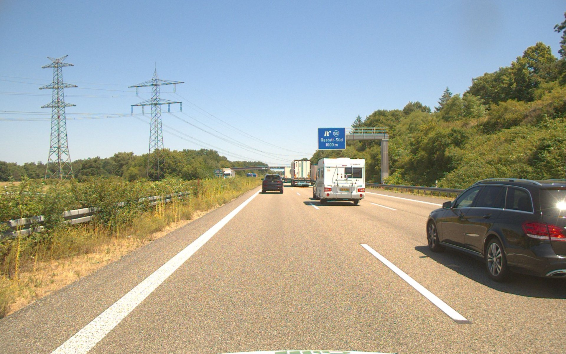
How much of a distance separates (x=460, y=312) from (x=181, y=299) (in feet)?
10.9

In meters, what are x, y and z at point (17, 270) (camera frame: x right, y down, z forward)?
(-3.78, 1.29, 6.67)

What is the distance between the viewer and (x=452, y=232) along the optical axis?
29.8 feet

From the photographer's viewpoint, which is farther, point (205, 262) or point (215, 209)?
point (215, 209)

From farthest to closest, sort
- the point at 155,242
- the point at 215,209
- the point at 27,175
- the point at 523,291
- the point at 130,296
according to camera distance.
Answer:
1. the point at 215,209
2. the point at 155,242
3. the point at 27,175
4. the point at 523,291
5. the point at 130,296

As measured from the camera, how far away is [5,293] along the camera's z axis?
5263 millimetres

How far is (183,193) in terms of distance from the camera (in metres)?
21.9

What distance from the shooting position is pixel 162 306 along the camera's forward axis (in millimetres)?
5640

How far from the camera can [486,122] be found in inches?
2157

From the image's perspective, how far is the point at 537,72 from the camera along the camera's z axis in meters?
73.8

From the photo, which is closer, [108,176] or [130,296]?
[130,296]

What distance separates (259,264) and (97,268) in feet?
8.83

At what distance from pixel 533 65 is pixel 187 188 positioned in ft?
230

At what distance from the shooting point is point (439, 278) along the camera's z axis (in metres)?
7.29

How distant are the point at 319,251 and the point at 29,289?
17.7ft

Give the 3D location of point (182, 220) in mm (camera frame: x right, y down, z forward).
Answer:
(-3528, 1490, 15924)

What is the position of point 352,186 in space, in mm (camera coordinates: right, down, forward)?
(3321, 622, 24529)

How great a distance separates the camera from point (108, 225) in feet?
37.7

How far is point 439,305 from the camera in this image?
18.6ft

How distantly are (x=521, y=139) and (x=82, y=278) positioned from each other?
39.7 meters

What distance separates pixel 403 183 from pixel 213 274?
53633 mm

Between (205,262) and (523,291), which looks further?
(205,262)

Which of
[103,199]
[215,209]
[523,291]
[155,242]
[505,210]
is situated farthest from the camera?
[215,209]
